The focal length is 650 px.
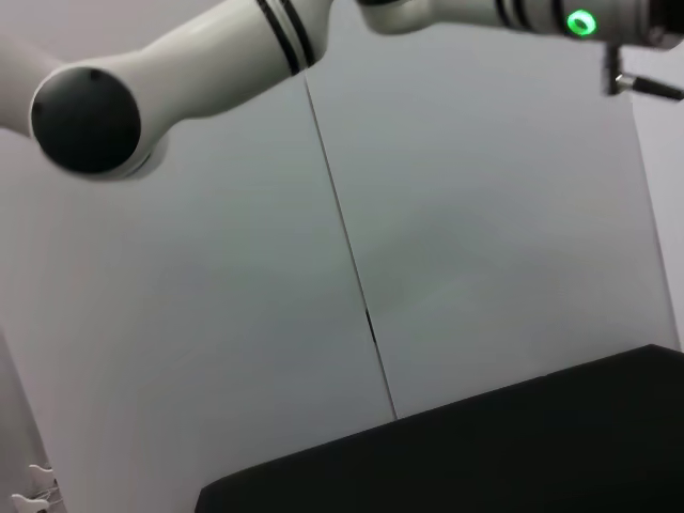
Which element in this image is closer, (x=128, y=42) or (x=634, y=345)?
(x=128, y=42)

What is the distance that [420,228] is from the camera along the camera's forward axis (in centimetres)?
81.6

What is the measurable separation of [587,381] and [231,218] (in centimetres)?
49.8

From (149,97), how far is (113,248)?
418 mm

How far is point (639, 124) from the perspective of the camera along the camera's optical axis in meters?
0.84

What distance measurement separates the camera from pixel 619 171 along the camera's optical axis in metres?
0.85

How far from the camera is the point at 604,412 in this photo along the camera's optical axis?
74.2 centimetres

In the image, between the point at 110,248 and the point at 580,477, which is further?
the point at 110,248

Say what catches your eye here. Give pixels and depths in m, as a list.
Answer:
- pale wall (481, 236): 0.832 m

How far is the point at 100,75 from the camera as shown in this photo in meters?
0.38

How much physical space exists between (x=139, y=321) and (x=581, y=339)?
575 millimetres

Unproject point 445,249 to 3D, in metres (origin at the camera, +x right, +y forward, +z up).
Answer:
(0.123, 0.825, 0.011)

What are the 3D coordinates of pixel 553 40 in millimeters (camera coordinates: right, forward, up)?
(254, 813, 272)

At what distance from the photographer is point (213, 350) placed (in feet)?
2.62

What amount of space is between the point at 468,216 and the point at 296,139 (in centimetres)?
23.8

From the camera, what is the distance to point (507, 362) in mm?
864

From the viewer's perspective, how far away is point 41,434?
2.551ft

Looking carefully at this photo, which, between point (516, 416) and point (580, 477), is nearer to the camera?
point (580, 477)
